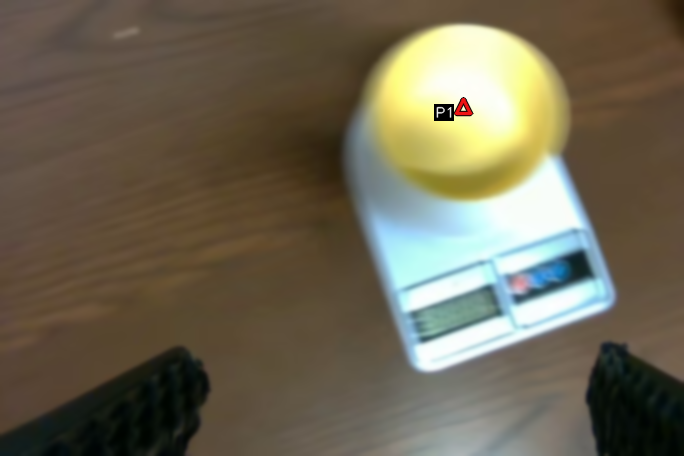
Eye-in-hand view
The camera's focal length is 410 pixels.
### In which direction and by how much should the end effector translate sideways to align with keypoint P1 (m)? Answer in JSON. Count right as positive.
{"right_m": 0.045}

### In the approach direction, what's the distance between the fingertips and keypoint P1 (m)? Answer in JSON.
{"value_m": 0.227}

